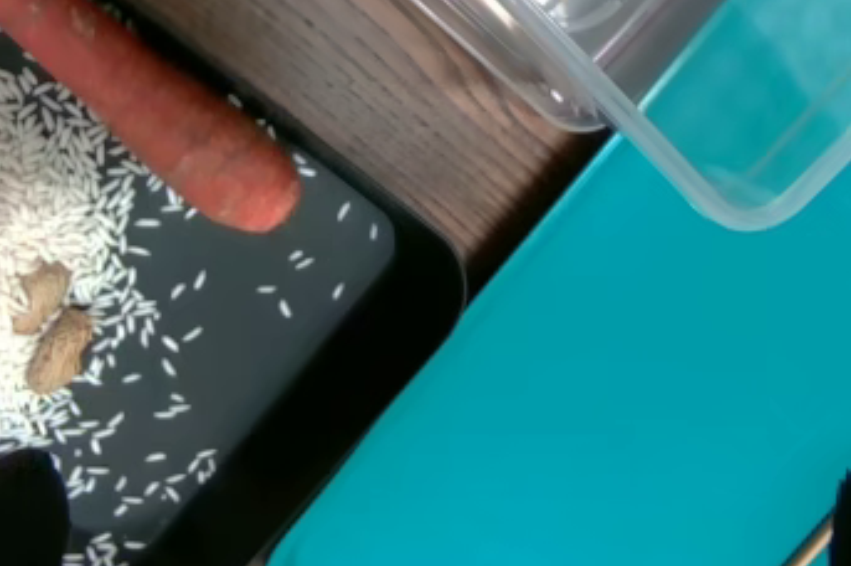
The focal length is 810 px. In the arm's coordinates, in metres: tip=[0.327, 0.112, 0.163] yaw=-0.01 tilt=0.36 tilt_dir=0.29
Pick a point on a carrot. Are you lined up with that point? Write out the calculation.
Carrot: at (169, 117)
Going straight down, the gripper lands at: (273, 162)
Gap right in the image ≈ -0.025 m
Gap up in the image ≈ 0.014 m
Image right, in the arm's axes = (cos(yaw), sin(yaw)) = (cos(-0.01), sin(-0.01)) = (1.000, -0.010)
Image up, in the arm's axes = (-sin(yaw), cos(yaw)) = (0.010, 1.000)
Move = gap right · image right + gap up · image up = -0.025 · (1.000, -0.010) + 0.014 · (0.010, 1.000) = (-0.025, 0.014) m
Goal = tip + move = (0.327, 0.112) + (-0.025, 0.014) = (0.302, 0.126) m
Distance to move = √((-0.025)² + 0.014²) = 0.029 m
Lined up (within 0.02 m)? 0.029 ≥ 0.02, so no
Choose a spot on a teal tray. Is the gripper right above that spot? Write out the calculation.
Teal tray: at (574, 500)
Going straight down, the gripper lands at: (273, 162)
Gap right in the image ≈ 0.119 m
Gap up in the image ≈ -0.168 m
Image right, in the arm's axes = (cos(yaw), sin(yaw)) = (cos(-0.01), sin(-0.01)) = (1.000, -0.010)
Image up, in the arm's axes = (-sin(yaw), cos(yaw)) = (0.010, 1.000)
Move = gap right · image right + gap up · image up = 0.119 · (1.000, -0.010) + (-0.168) · (0.010, 1.000) = (0.117, -0.169) m
Goal = tip + move = (0.327, 0.112) + (0.117, -0.169) = (0.444, -0.057) m
Distance to move = √(0.117² + (-0.169)²) = 0.206 m
Lined up (within 0.02 m)? 0.206 ≥ 0.02, so no
